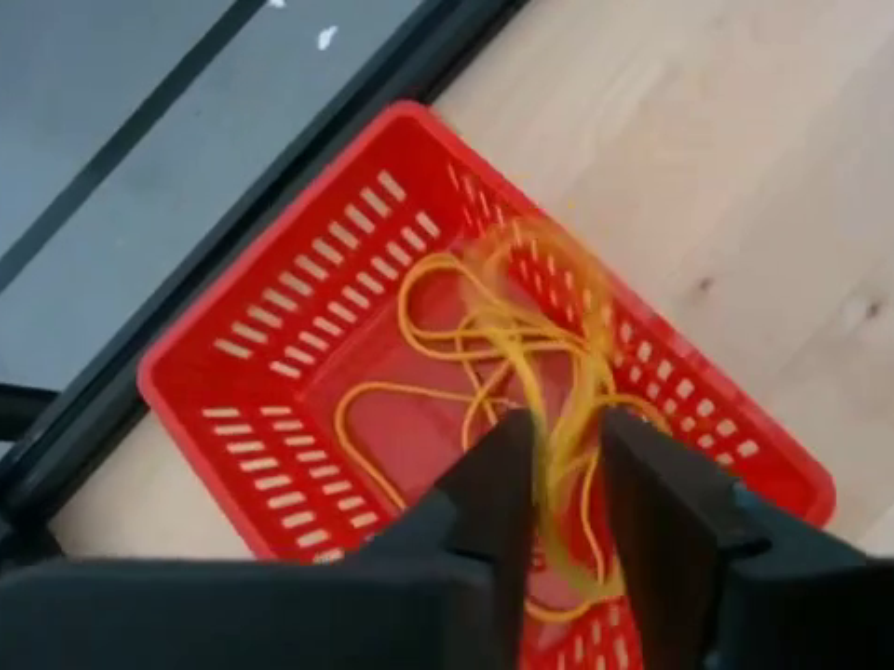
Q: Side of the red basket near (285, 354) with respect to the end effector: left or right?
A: Left
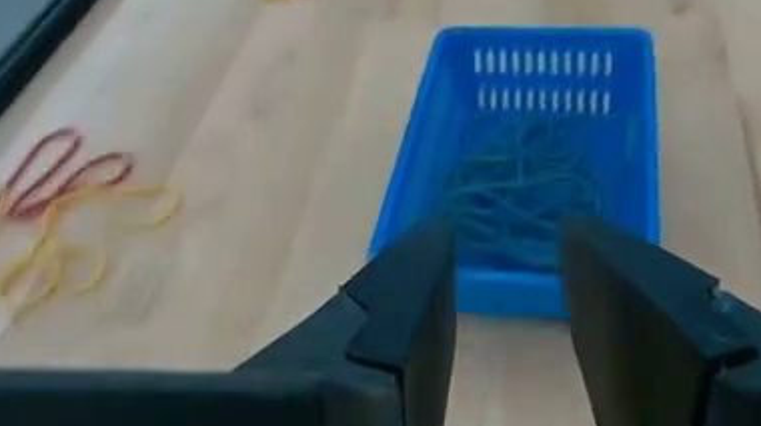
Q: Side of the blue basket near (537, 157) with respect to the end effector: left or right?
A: Right
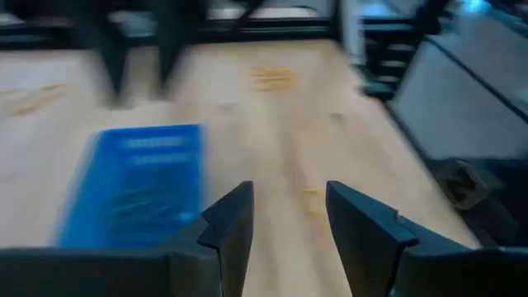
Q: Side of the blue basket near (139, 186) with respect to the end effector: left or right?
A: Left
